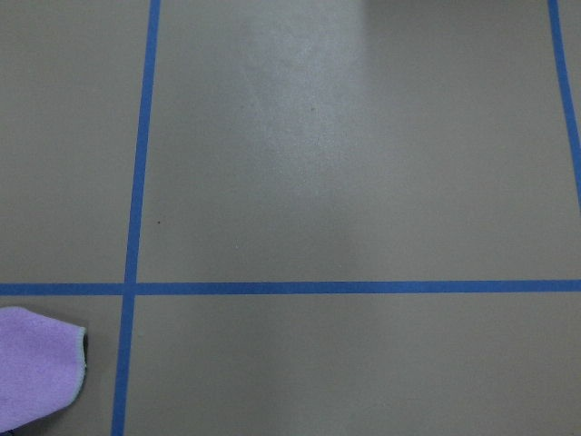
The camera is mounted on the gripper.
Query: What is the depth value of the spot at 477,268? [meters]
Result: Approx. 0.361 metres
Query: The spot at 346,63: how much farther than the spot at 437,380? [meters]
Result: Approx. 0.061 metres
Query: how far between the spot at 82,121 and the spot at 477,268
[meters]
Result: Approx. 0.376 metres
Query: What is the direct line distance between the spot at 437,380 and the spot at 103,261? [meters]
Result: Approx. 0.294 metres
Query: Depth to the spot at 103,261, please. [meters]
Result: Approx. 0.357 metres
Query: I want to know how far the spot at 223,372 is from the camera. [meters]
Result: Approx. 0.339 metres
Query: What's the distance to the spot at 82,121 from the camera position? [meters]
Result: Approx. 0.384 metres
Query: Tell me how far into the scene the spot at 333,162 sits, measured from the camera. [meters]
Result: Approx. 0.380 metres
